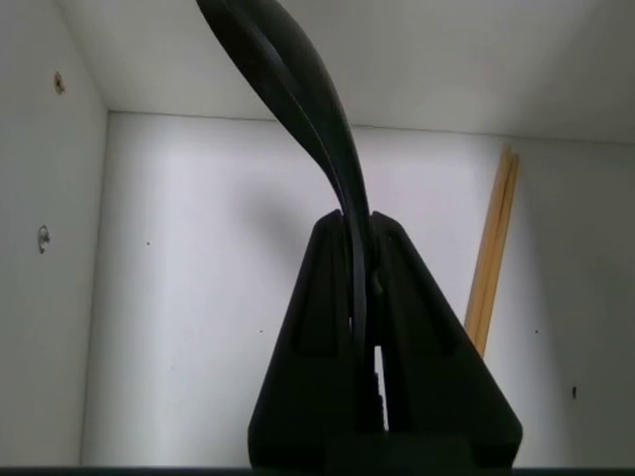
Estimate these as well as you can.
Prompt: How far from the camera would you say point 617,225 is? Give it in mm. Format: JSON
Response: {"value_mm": 247}

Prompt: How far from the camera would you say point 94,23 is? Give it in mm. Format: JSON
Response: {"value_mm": 180}

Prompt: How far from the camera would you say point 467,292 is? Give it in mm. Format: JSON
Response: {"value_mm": 227}

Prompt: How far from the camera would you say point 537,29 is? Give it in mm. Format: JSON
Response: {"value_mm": 193}

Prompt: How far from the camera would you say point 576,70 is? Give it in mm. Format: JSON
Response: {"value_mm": 215}

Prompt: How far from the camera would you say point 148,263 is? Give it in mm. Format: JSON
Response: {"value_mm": 218}

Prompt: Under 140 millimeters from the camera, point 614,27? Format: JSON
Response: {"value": false}

